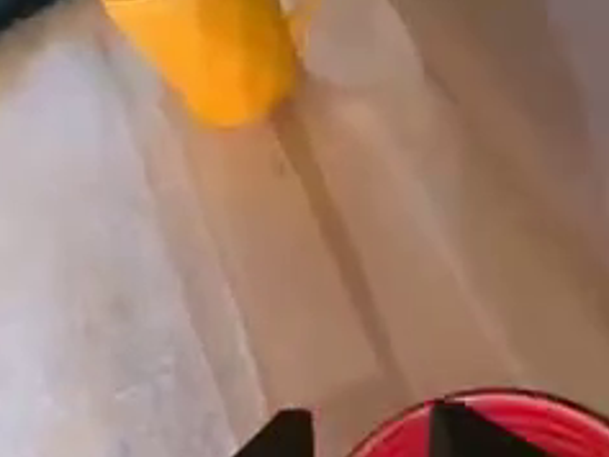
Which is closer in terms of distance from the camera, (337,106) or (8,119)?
(337,106)

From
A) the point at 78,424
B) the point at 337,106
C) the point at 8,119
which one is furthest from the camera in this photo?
the point at 8,119

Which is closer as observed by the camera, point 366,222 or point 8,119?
point 366,222

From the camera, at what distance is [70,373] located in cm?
40.9

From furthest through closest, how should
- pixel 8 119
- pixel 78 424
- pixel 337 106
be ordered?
pixel 8 119 > pixel 337 106 > pixel 78 424

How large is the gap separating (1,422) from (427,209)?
9.18 inches

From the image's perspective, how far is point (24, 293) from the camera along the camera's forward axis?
0.464m

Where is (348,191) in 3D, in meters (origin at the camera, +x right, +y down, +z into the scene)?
(0.022, -0.018, 0.425)

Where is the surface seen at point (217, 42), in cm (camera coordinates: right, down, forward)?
(-4.6, -9.7, 45.1)

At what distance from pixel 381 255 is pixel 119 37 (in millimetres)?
322

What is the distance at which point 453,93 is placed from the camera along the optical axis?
0.425 metres

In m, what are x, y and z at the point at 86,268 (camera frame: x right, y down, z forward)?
(-0.120, 0.023, 0.458)

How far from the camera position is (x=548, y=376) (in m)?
0.318

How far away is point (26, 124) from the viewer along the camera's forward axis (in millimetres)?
585

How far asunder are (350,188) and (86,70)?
0.268m

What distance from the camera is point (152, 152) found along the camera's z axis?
507 mm

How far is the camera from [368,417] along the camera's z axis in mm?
333

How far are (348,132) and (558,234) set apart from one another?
0.478 ft

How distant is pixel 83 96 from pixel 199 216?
18.0cm

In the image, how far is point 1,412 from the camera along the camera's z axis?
40.9 centimetres

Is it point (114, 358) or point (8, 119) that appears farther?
point (8, 119)

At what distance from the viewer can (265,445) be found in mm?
90

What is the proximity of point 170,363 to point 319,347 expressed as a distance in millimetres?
75
